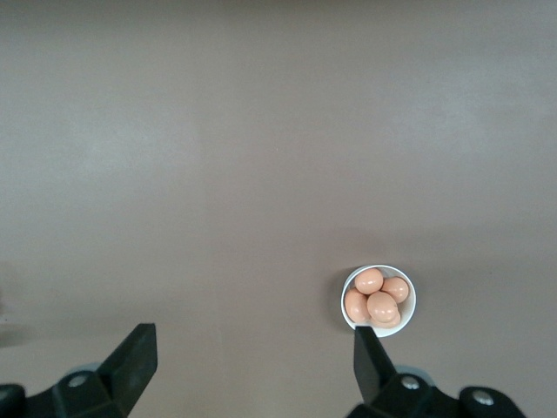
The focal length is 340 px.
### How far does the surface at (327, 394) lie from the point of view of this shot? Report lengths in inches.
It's roughly 23.3 inches from the lens.

### How far is the surface at (168, 320) from me, looking through this camera? Report lengths in inches.
Close to 22.7 inches.

### Estimate the distance between the camera and the surface at (205, 75). Report lengths in inches.
I'd say 21.0 inches.

### What depth does the camera see the surface at (132, 278) at? Report lengths in inches.
22.4 inches, roughly.

### distance the surface at (469, 319) and the surface at (327, 394)
Report lengths in inches.
That's roughly 11.1 inches.

### Roughly how far is the surface at (211, 120) from the surface at (132, 278) in the actual scene? Report lengths in inches.
Approximately 11.6 inches.

